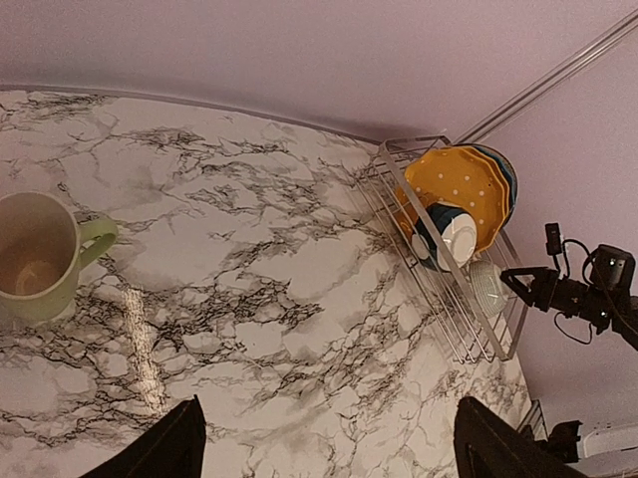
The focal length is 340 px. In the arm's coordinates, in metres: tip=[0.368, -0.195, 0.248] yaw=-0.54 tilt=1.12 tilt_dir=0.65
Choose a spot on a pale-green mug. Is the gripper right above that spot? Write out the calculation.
Pale-green mug: pixel (43, 256)
Spot straight below the gripper: (171, 418)
Gap right in the picture ≈ -0.149 m
Gap up in the picture ≈ 0.111 m
Picture right, in the arm's axes = (cos(yaw), sin(yaw)) = (cos(-0.54), sin(-0.54)) = (0.858, -0.514)
Picture up, in the arm's axes = (-sin(yaw), cos(yaw)) = (0.514, 0.858)
Move = gap right * picture right + gap up * picture up = -0.149 * (0.858, -0.514) + 0.111 * (0.514, 0.858) = (-0.071, 0.172) m
New position = tip + move = (0.368, -0.195) + (-0.071, 0.172) = (0.297, -0.023) m
Distance to move = sqrt((-0.071)^2 + 0.172^2) = 0.186 m
Lined up (within 0.02 m)? 0.186 >= 0.02, so no
